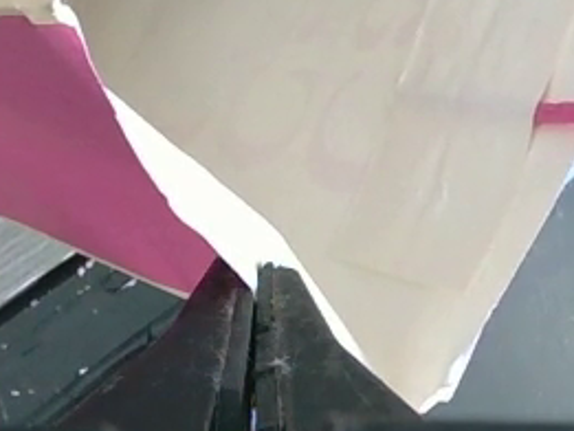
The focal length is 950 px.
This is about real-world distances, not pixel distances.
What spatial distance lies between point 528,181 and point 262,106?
0.227 ft

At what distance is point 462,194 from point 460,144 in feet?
0.040

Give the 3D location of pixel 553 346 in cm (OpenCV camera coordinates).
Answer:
(15.5, 7.6, 56.5)

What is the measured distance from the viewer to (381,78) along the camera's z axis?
0.217 meters

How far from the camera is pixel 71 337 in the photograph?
40.1 cm

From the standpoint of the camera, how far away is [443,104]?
206mm

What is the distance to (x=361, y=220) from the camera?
0.200 metres

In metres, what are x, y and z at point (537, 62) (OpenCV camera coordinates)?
(0.053, -0.033, 0.202)

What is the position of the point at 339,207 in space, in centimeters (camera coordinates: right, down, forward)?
(1.1, -0.2, 20.4)

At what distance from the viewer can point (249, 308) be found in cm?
11.8

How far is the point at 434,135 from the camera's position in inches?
8.02

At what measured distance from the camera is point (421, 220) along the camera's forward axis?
0.195 metres

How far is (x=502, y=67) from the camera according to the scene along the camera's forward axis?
0.205 m

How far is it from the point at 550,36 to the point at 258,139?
0.231ft

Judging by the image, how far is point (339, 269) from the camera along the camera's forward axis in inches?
7.66
